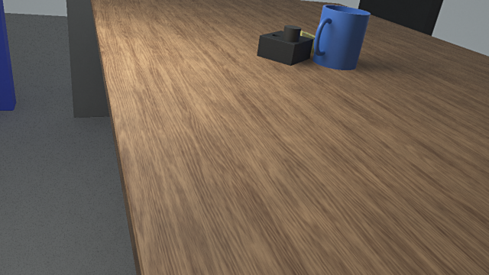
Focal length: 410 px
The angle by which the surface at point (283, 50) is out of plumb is 0°.
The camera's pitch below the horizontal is 26°.
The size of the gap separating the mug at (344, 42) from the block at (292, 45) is 0.6 cm.
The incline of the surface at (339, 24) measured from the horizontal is 90°.
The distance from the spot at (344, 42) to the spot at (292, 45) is 10.6 cm.
